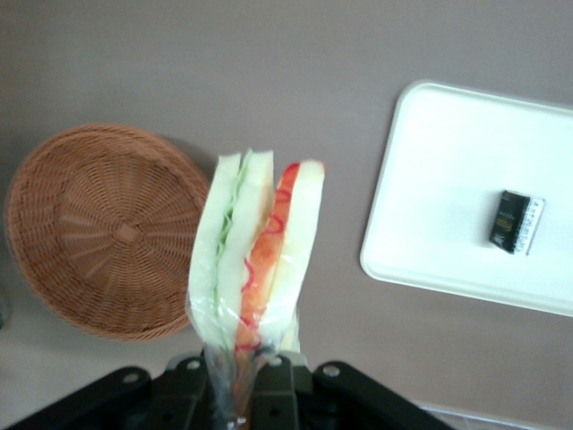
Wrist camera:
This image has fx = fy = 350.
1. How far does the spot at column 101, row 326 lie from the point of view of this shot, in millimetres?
488
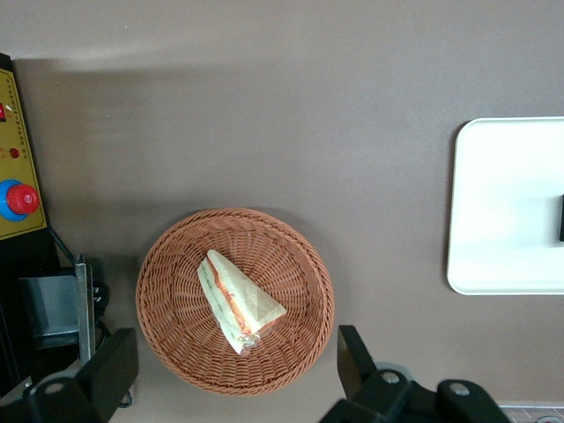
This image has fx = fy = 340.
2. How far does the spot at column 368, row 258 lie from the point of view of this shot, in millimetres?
537
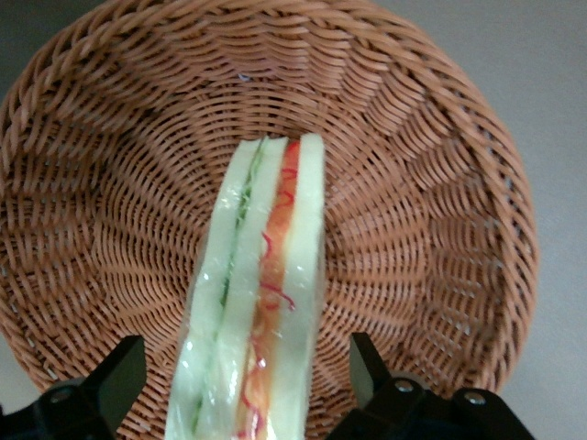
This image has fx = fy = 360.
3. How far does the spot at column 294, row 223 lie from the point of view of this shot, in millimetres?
156
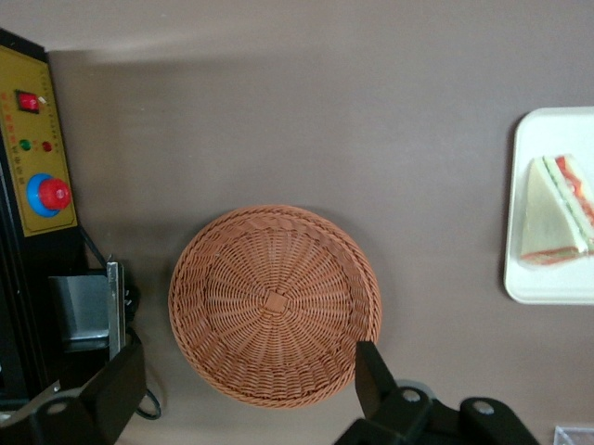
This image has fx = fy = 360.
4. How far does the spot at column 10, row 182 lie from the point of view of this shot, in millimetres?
424
